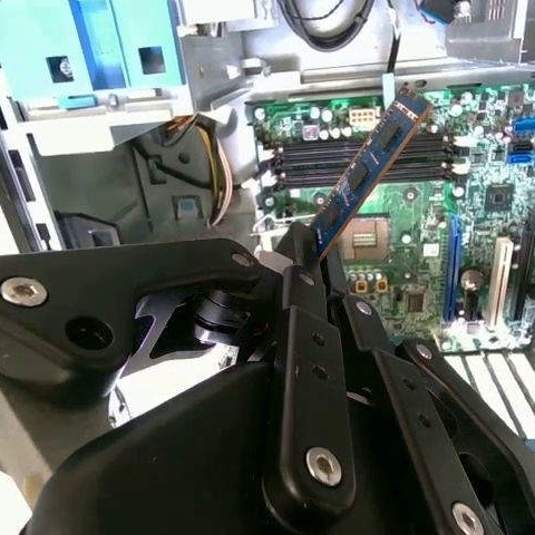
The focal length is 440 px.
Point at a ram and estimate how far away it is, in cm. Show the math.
Position in the image: (369, 177)
Opposite edges: (315, 242), (418, 95)
Size in pixels = sqrt((418 - 315)^2 + (242 - 95)^2) = 179 px
True size: about 5.6 cm
Depth = focal length * true size / size in pixels = 440 * 5.6 / 179 = 13.8 cm
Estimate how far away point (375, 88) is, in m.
0.34
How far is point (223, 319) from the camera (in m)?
0.11
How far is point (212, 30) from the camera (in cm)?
24.4
